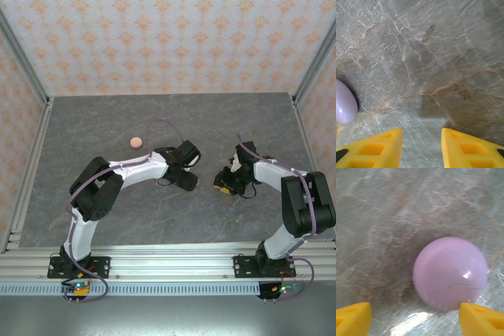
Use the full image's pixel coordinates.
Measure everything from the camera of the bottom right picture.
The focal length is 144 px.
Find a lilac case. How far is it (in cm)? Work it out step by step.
Location: (450, 273)
Opposite edges: (415, 288), (484, 258)
Size in pixels = √((484 − 415)² + (288 − 258)²) = 75 px
True size ≈ 4.9 cm
Distance = focal length × true size ÷ size in pixels = 144 × 4.9 ÷ 75 = 9.4 cm
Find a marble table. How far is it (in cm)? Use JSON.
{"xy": [352, 222], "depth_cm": 9.8}
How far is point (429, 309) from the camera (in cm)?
11.1
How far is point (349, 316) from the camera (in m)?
0.07
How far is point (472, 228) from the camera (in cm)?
10.6
